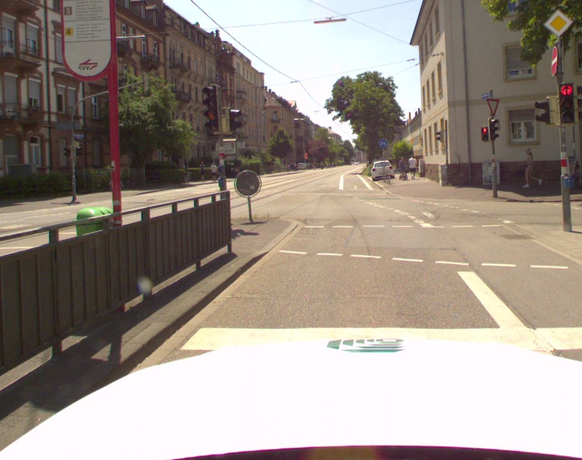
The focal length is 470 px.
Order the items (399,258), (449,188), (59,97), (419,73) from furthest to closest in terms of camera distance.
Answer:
(59,97), (419,73), (449,188), (399,258)

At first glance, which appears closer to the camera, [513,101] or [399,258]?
[399,258]

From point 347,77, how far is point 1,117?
43345mm

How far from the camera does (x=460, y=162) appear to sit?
71.9 feet

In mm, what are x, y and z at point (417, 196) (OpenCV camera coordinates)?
(5561, -1408, 19929)

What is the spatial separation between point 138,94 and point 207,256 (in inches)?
1483

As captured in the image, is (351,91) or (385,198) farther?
(351,91)

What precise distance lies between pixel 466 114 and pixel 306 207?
10.6 m

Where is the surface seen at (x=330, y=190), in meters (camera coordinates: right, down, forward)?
(2.27, -2.13, 25.39)

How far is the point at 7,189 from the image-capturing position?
2826 centimetres

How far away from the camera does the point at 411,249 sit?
27.0ft

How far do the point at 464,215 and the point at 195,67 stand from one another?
180 feet

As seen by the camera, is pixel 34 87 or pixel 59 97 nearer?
pixel 34 87

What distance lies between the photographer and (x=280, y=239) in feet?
31.6

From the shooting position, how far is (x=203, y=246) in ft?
22.6

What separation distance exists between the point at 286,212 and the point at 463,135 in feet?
38.9

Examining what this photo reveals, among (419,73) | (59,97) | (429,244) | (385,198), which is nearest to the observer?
(429,244)

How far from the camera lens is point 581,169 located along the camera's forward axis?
19070mm

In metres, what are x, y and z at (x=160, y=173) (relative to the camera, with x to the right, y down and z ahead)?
(-10.31, -4.76, 40.12)

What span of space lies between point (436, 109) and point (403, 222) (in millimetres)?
16744

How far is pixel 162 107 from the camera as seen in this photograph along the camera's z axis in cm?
3810

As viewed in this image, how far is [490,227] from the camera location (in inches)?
402

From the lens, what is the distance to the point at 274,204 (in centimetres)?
1766
